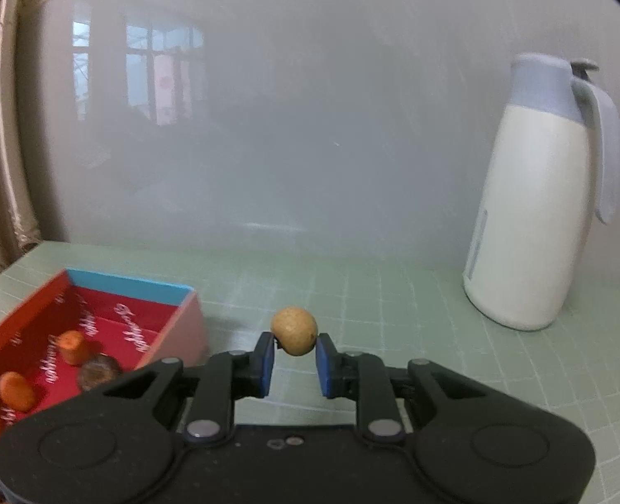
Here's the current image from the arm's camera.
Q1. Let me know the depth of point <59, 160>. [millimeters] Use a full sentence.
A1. From where the picture was taken, point <59, 160> is about 413 mm away.

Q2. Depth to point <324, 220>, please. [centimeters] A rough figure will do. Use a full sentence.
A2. Point <324, 220> has a depth from the camera of 38 cm.

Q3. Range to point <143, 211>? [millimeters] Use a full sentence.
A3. Point <143, 211> lies at roughly 426 mm from the camera.

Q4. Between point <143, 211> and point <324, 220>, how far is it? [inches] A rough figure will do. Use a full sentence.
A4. Taking depth into account, point <324, 220> and point <143, 211> are 11 in apart.

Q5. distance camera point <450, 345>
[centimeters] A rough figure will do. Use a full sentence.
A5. Relative to the camera, point <450, 345> sits at a depth of 24 cm.

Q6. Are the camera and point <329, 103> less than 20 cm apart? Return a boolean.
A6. False

